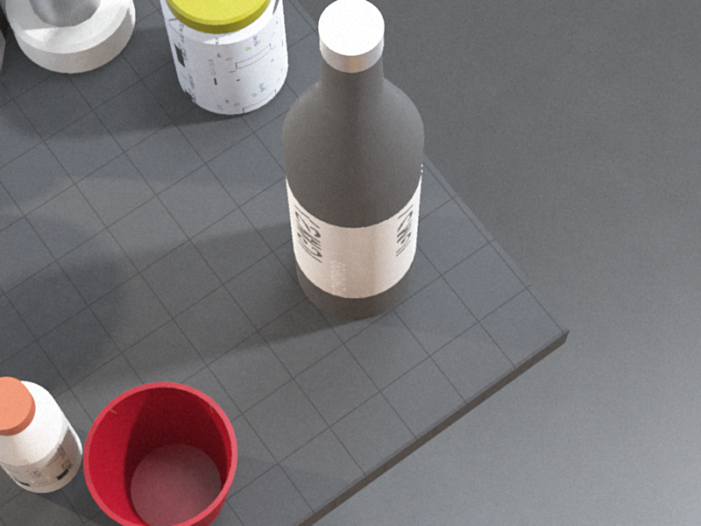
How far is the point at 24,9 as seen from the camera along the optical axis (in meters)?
1.02

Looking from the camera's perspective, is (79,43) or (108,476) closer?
(108,476)

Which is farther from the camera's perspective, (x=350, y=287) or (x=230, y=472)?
(x=350, y=287)

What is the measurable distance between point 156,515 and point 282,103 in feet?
0.95

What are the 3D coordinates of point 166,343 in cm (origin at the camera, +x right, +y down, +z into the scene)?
(-11.6, 5.1, 97.5)

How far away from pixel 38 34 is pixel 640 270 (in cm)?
104.2

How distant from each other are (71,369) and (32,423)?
11.6cm

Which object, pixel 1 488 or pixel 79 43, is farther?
pixel 79 43

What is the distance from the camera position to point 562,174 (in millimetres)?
1929

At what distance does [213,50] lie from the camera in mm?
948

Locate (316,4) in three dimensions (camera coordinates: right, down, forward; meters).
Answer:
(-0.044, -0.339, 2.022)

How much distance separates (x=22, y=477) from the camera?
0.90 m

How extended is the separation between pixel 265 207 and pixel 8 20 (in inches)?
8.97

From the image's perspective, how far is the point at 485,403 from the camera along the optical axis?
1.82 meters

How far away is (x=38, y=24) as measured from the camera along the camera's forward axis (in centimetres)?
102.1

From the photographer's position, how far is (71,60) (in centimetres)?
102.7

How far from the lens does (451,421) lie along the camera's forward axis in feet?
3.20
